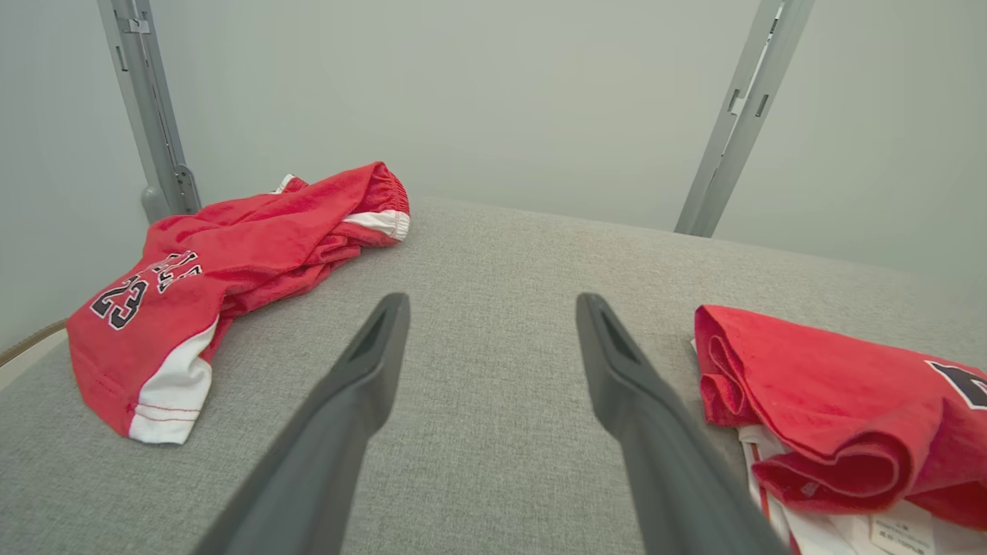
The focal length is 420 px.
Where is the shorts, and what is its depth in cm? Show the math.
Location: (214, 262)
Edge pixels: (88, 406), (344, 171)
Size in pixels = sqrt((344 - 88)^2 + (406 - 171)^2) = 348 px
Physical size ≈ 23.2 cm
Depth = focal length * physical size / size in pixels = 420 * 23.2 / 348 = 28.0 cm
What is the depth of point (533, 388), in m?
0.25
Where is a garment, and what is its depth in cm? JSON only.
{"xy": [852, 399], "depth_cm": 21.9}
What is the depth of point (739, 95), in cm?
65.4
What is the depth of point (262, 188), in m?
0.83
